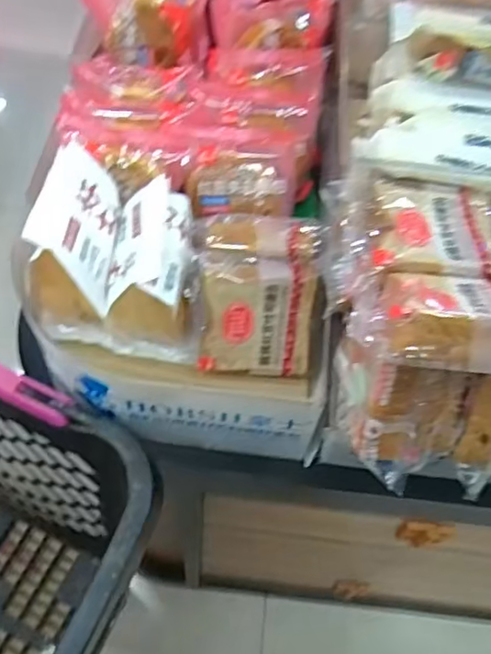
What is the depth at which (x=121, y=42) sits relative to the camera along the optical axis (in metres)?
0.717

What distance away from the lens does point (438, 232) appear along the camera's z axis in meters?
0.504

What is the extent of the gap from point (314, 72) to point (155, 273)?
316 mm

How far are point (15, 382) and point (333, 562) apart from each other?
2.394 feet

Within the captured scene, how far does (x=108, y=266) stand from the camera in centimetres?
55.2

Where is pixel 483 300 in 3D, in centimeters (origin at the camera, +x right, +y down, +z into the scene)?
(16.4, -1.8, 42.8)

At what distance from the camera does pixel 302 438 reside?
573mm

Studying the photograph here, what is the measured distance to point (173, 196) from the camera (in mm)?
559

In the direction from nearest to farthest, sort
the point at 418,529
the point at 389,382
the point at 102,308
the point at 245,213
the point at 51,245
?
the point at 389,382 → the point at 51,245 → the point at 102,308 → the point at 245,213 → the point at 418,529

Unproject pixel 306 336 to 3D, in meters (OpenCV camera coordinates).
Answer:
(0.056, 0.009, 0.569)

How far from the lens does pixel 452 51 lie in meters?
0.581

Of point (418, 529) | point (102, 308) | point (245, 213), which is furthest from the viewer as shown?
point (418, 529)

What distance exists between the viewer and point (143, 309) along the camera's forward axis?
554 mm

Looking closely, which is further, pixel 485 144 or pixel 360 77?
pixel 360 77

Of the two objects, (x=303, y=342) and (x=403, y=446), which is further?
(x=303, y=342)

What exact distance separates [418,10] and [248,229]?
264mm

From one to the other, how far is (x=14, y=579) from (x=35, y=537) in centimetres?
6.3

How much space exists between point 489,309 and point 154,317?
28.7 centimetres

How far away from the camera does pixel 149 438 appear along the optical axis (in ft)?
1.971

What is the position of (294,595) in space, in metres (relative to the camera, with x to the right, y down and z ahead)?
(0.091, 0.505, 1.150)

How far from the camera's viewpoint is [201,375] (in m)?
0.602

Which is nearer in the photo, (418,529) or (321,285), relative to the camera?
(321,285)

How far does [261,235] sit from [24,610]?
2.200 feet
